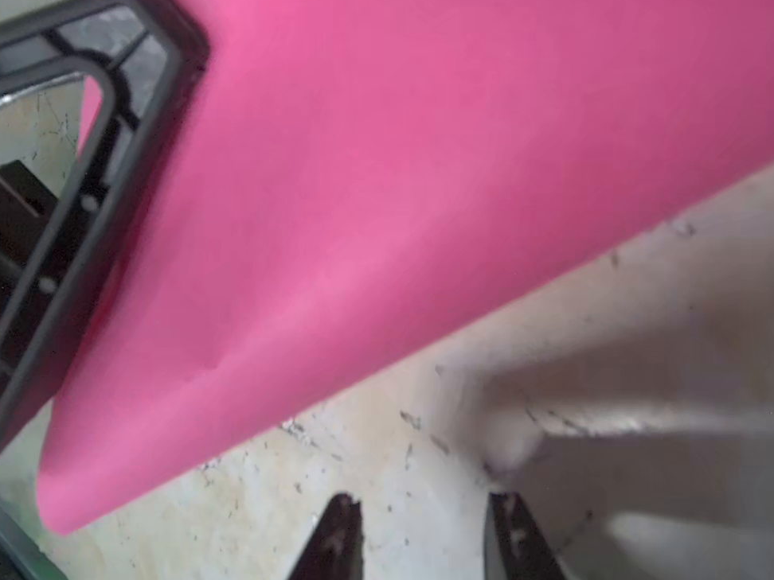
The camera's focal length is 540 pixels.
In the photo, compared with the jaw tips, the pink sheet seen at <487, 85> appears higher.
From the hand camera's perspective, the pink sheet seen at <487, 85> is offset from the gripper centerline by 7 centimeters up.
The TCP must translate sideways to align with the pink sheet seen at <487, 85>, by 1 centimeter right.
